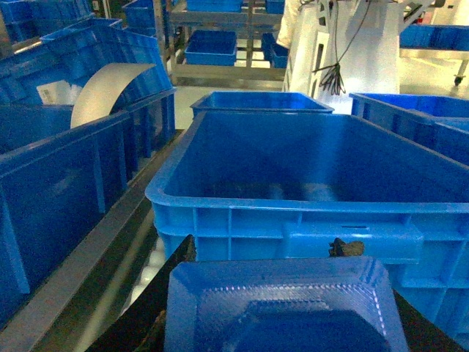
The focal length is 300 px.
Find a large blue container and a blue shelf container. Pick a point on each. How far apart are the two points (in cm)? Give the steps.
Large blue container: at (77, 170), depth ≈ 42.2 cm
Blue shelf container: at (248, 303), depth ≈ 5.8 cm
Difference across the image ≈ 23.9 cm
Depth difference = 42.2 - 5.8 = 36.4 cm
Total distance = √(difference across the image² + depth difference²) = √(23.9² + 36.4²) = 43.5 cm
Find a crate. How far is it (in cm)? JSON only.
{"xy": [409, 115], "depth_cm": 64.4}
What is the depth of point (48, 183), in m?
0.355
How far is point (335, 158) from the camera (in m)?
0.635
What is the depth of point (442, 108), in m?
1.010
